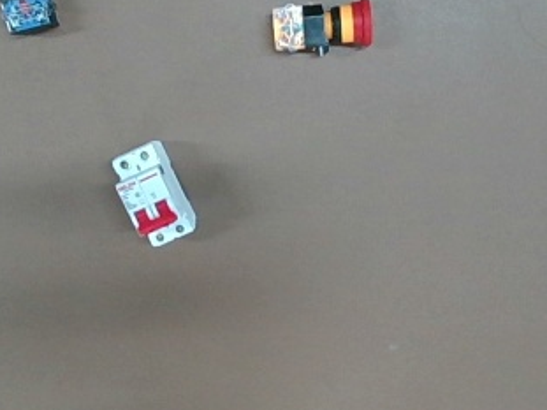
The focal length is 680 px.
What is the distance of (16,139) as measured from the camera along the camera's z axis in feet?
1.87

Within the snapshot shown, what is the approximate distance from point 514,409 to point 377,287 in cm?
17.4

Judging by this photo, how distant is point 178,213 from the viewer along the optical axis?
51.7 centimetres

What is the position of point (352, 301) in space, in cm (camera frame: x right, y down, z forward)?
(6.9, 8.5, 59.9)

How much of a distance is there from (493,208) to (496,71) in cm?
11.5

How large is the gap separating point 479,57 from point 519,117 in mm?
61

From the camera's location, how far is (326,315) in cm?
60.1

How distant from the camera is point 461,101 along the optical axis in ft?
1.85

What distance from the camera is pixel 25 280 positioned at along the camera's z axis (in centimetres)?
59.5

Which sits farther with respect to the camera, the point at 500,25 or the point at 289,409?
the point at 289,409

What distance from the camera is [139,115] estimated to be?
1.860 feet

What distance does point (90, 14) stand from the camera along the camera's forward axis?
0.55 m

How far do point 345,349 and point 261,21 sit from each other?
0.958 feet

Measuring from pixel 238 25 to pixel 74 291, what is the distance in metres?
0.27

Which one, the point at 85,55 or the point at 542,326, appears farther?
the point at 542,326

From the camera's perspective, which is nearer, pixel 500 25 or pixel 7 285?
pixel 500 25

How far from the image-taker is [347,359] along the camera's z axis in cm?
60.9

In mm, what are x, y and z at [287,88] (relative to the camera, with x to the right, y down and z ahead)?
(12, -95, 563)

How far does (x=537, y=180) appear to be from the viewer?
1.896 feet

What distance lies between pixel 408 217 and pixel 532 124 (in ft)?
0.42

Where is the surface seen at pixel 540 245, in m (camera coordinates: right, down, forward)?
(0.231, 0.035, 0.589)
